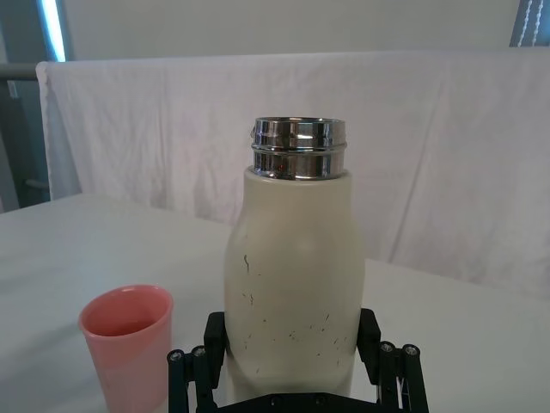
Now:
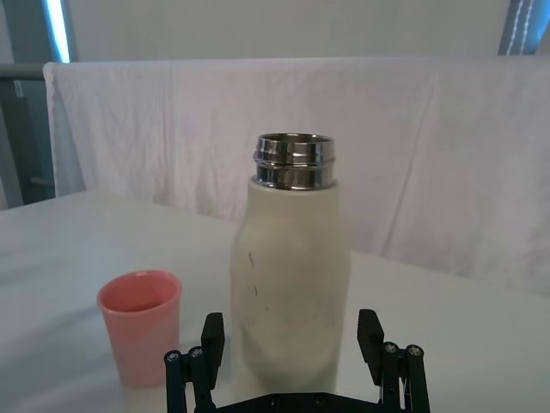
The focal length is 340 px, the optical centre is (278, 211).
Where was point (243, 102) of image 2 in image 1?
[242, 101]
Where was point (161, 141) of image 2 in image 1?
[158, 142]
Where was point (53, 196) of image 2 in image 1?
[48, 199]
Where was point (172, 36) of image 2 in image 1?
[169, 33]
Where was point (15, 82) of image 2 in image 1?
[9, 82]
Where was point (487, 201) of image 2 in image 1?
[501, 203]
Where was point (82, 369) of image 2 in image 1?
[67, 394]
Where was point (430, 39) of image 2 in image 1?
[437, 32]
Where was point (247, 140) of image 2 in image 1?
[246, 139]
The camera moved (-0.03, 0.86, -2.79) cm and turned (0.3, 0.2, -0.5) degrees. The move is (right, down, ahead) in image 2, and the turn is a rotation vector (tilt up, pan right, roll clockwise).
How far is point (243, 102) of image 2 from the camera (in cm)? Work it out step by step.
Same point in image 1: (242, 101)
Lens distortion: small
Corrected for the turn = (242, 101) rotated by (-0.3, -0.2, 0.5) degrees = (242, 103)
Parallax in x = 242 - 243 = -1 px, too small to triangulate
Estimated depth ≈ 66.4 cm
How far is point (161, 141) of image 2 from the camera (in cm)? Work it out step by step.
Same point in image 1: (158, 142)
Lens distortion: small
Corrected for the turn = (158, 142) rotated by (-0.3, -0.2, 0.5) degrees = (157, 143)
Parallax in x = 157 - 161 = -4 px, too small to triangulate
Estimated depth ≈ 79.4 cm
